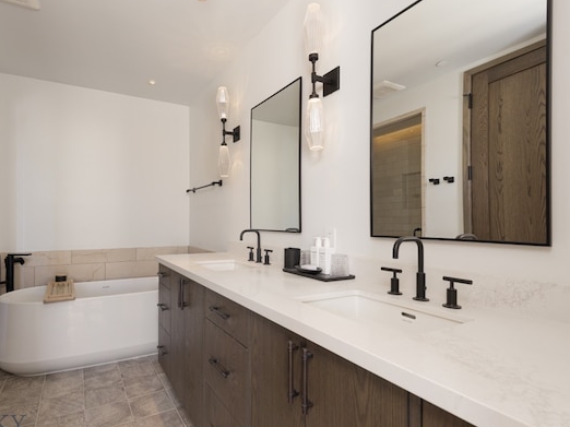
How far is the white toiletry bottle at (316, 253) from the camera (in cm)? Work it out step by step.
Edges: (317, 236), (314, 266)
Actual size ≈ 14.9 cm
Apparent size = √((317 − 314)² + (266 − 236)²) = 30 px
Focal length ≈ 310 px
Depth = focal length × actual size ÷ apparent size = 310 × 14.9 ÷ 30 = 154.0 cm
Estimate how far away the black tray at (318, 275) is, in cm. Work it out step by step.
Edges: (282, 270), (354, 278)
Actual size ≈ 33.5 cm
Apparent size = √((354 − 282)² + (278 − 270)²) = 72 px
Depth = focal length × actual size ÷ apparent size = 310 × 33.5 ÷ 72 = 144.2 cm
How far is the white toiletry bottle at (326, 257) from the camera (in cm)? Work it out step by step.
Edges: (326, 236), (326, 274)
Actual size ≈ 18.5 cm
Apparent size = 274 − 236 = 38 px
Depth = focal length × actual size ÷ apparent size = 310 × 18.5 ÷ 38 = 150.9 cm
